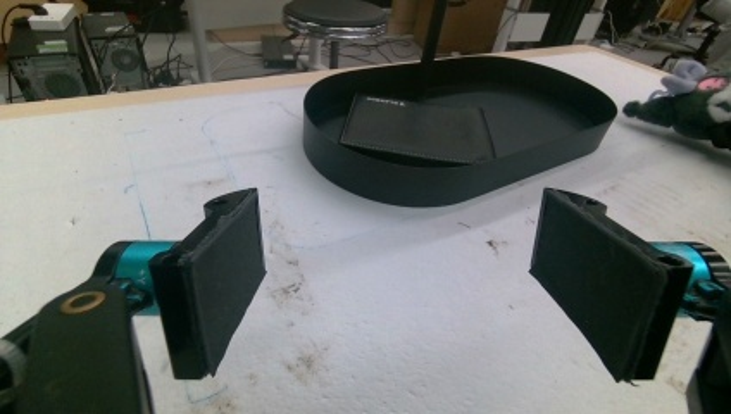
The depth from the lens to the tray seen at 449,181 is 23.2 cm.
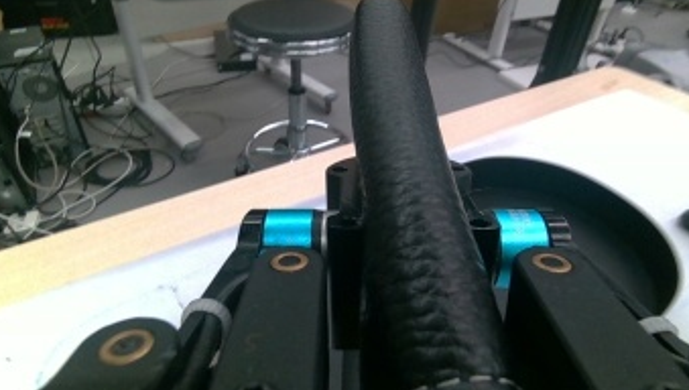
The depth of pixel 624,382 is 5.0 cm.
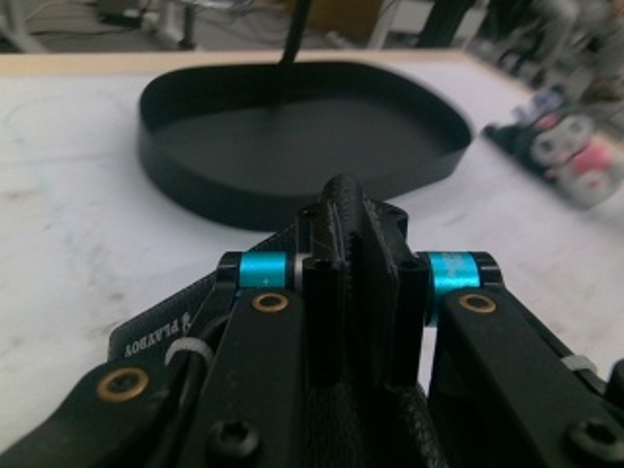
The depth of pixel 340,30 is 262.2 cm.
